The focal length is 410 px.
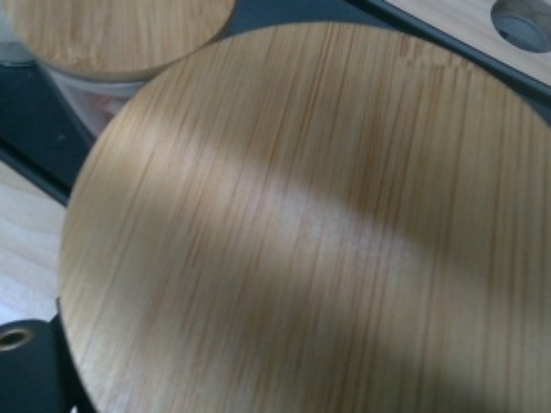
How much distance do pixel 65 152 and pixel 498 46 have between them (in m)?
0.262

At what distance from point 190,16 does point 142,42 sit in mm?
16

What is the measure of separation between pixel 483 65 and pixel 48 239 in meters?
0.247

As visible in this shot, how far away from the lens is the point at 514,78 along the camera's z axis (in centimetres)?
23.0

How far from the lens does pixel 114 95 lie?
12.0 cm

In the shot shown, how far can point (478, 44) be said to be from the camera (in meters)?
0.263

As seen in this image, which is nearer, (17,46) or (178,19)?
(178,19)

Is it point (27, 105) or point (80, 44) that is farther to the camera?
point (27, 105)

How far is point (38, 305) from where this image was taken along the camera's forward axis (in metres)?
0.178

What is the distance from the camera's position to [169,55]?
0.373 feet

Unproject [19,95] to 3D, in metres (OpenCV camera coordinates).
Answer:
(-0.127, -0.055, 0.203)

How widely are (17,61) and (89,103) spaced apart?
0.113 meters

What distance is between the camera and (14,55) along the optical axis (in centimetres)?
20.1

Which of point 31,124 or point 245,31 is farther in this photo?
point 245,31

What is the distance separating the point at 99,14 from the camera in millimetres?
117

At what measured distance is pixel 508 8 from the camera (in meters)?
0.288

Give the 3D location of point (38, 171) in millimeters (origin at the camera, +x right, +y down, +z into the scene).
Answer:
(-107, -16, 184)
